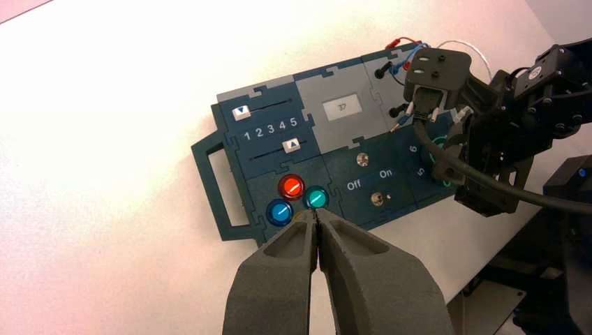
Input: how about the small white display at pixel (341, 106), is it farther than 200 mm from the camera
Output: Yep.
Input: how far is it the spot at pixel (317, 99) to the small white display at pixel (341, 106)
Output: Measured in 3D, the distance from the spot at pixel (317, 99) to the small white display at pixel (341, 106) is 34 mm.
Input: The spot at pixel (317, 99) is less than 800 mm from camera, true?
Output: Yep.
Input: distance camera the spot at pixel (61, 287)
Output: The z-distance from the camera to the spot at pixel (61, 287) is 372 mm.
